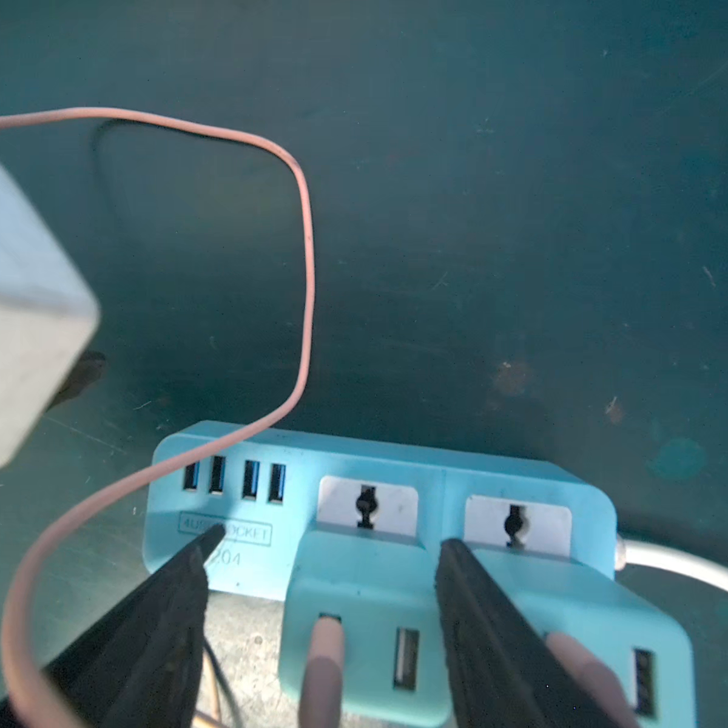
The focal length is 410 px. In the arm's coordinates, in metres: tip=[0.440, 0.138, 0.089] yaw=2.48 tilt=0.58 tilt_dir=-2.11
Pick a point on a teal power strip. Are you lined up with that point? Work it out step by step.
Teal power strip: at (337, 514)
Where the gripper would land: (319, 550)
Error right in the image ≈ 0.004 m
Error up in the image ≈ 0.001 m
Image right, in the arm's axes = (cos(yaw), sin(yaw)) = (cos(2.48), sin(2.48)) = (-0.789, 0.614)
Image up, in the arm's axes = (-sin(yaw), cos(yaw)) = (-0.614, -0.789)
Move = error right × image right + error up × image up = 0.004 × (-0.789, 0.614) + 0.001 × (-0.614, -0.789) = (-0.004, 0.002) m
Goal = tip + move = (0.440, 0.138) + (-0.004, 0.002) = (0.436, 0.140) m
Length of the move = √((-0.004)² + 0.002²) = 0.004 m
Lined up (within 0.02 m)? 0.004 < 0.02, so yes
